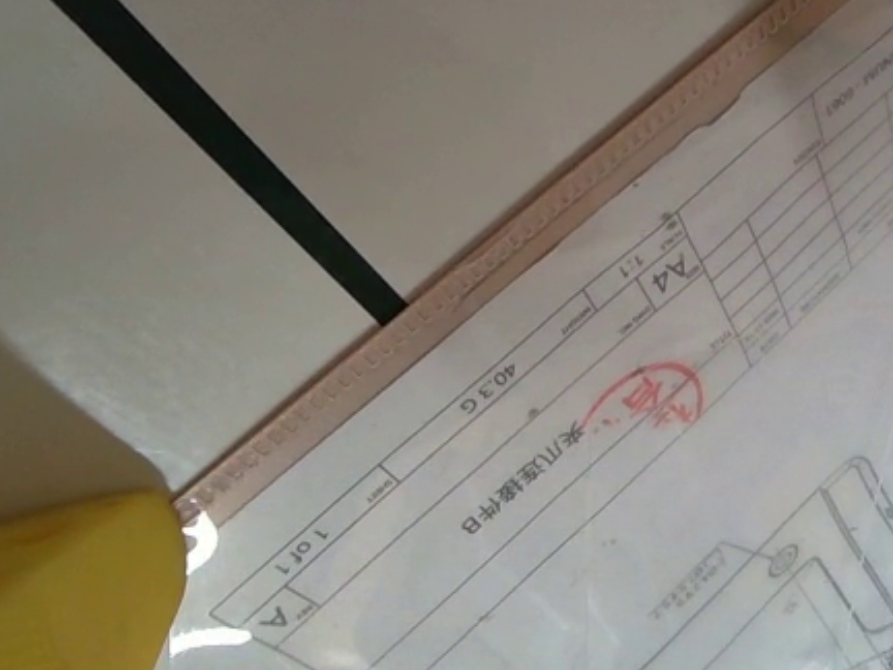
Q1. To shove the red stamp toward the middle of the image, which side of it do you press on, left or right?
A1. Right.

Q2. Does the right half of the photo contain more or less of the red stamp than the left half?
A2. More.

